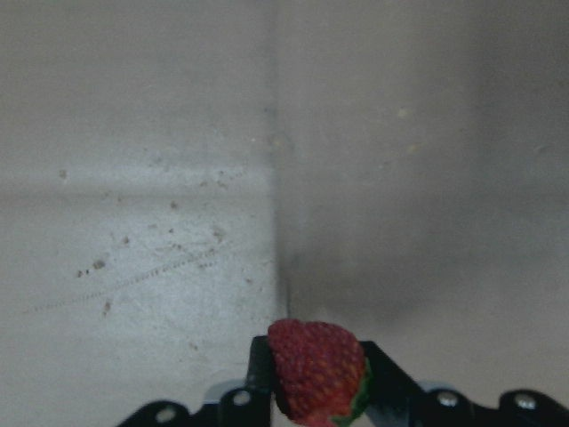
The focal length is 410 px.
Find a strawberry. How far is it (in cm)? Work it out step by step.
Position in the image: (321, 362)
Edges: (276, 372), (370, 372)
Apparent size = 370 - 276 = 94 px
Physical size ≈ 2.9 cm
Depth = focal length · physical size / apparent size = 410 · 2.9 / 94 = 12.6 cm
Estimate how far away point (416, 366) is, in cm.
17.4
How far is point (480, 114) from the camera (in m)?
0.159
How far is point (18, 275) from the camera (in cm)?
17.3
